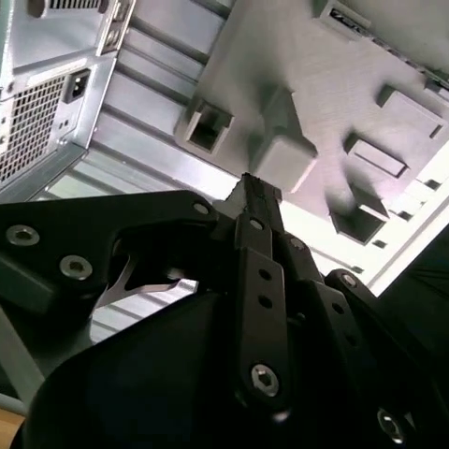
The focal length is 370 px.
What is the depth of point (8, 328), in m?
0.073
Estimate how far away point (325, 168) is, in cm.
34.8
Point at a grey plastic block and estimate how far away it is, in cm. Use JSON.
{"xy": [402, 108], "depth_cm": 30.6}
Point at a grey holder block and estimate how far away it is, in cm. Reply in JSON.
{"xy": [363, 224], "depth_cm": 35.8}
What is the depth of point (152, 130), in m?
0.350
